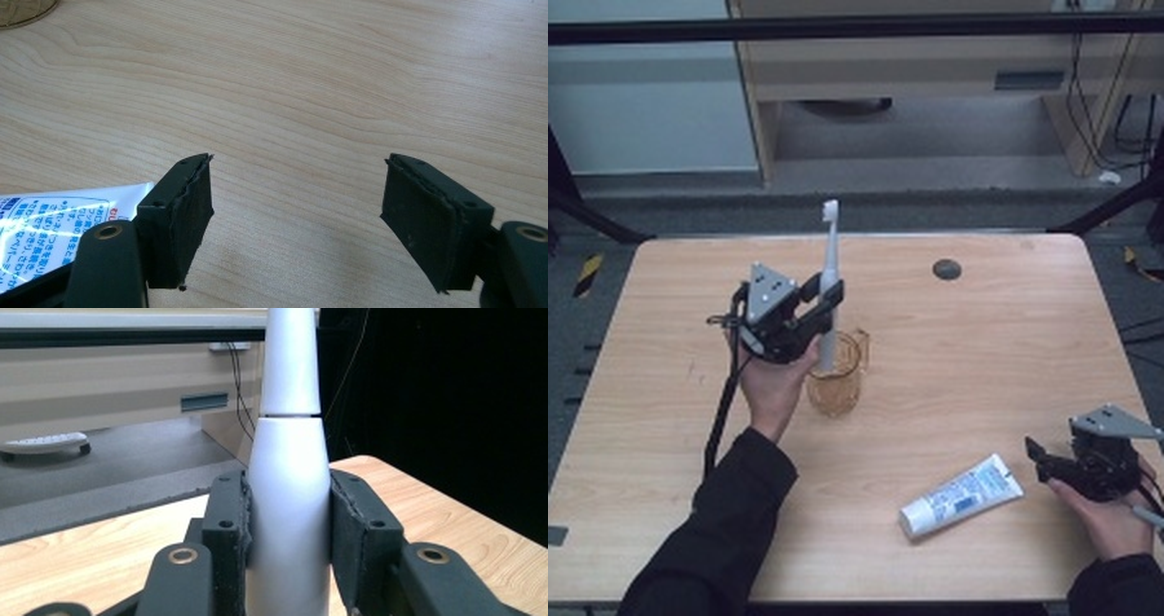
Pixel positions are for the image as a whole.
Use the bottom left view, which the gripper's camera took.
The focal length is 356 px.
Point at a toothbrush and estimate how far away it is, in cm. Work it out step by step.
Position in the image: (288, 529)
Opposite edges: (247, 479), (329, 480)
Size in the image = √((329 - 247)² + (480 - 479)²) = 82 px
True size ≈ 2.1 cm
Distance from the camera = focal length · true size / size in the image = 356 · 2.1 / 82 = 9.1 cm
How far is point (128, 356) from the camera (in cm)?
121.4
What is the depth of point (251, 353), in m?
1.44
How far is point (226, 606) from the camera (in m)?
0.08
